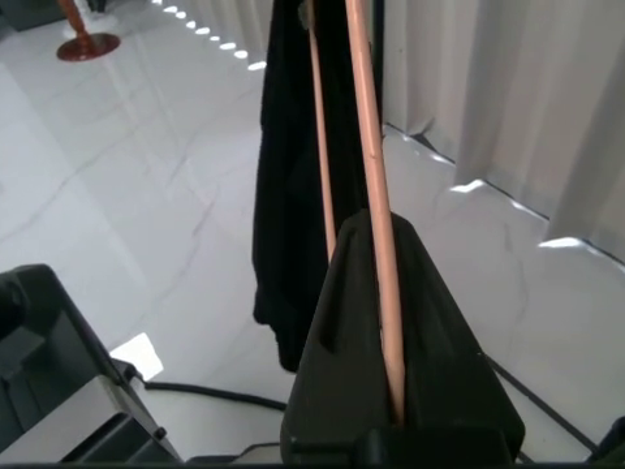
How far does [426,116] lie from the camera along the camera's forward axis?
5.659ft

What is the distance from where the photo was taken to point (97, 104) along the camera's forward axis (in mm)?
2268

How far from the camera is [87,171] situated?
1901 mm

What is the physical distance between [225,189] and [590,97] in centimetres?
129.3

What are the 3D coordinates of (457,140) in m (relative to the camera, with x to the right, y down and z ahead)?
(0.523, -0.340, 1.479)

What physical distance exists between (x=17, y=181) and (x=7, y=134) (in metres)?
0.455

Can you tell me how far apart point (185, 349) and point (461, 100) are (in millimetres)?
1240

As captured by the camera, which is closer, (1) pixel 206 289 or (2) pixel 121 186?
(1) pixel 206 289

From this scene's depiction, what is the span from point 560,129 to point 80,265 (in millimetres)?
1651

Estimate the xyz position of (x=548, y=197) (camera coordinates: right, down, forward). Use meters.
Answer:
(0.796, -0.126, 1.361)

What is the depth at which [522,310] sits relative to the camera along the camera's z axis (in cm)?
123.9

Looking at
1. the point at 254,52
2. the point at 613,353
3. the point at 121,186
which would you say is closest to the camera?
the point at 613,353

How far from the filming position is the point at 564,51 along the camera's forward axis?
3.482ft

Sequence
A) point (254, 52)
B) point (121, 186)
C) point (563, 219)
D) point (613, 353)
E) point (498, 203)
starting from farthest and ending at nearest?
point (254, 52)
point (121, 186)
point (498, 203)
point (563, 219)
point (613, 353)

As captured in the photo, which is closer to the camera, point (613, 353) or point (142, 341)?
point (613, 353)

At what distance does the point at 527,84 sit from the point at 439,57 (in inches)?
15.15

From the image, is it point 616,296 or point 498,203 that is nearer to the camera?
point 616,296

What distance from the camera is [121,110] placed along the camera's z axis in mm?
2209

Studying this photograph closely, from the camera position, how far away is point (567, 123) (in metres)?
1.164

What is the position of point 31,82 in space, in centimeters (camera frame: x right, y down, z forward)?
(-163.0, -88.5, 252.8)

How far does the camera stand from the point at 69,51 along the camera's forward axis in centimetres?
271.6

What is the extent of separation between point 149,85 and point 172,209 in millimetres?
1028

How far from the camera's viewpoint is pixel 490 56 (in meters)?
1.239
